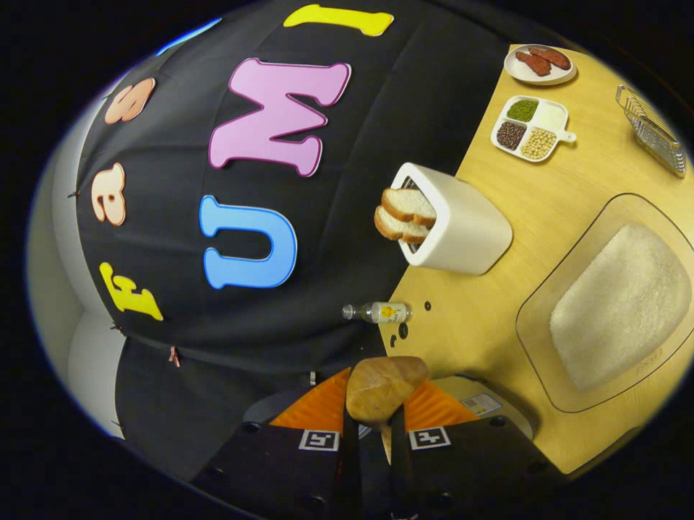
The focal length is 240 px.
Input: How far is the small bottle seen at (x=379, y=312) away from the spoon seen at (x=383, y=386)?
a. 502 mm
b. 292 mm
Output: a. 502 mm
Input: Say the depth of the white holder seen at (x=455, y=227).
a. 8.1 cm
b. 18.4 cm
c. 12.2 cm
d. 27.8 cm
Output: d. 27.8 cm
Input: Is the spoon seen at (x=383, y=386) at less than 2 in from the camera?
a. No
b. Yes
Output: a. No
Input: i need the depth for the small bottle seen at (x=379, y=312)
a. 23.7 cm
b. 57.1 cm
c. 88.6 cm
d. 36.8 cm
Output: b. 57.1 cm
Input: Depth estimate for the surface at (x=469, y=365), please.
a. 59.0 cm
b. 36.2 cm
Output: b. 36.2 cm
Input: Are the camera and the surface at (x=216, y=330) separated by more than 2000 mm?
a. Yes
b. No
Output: b. No
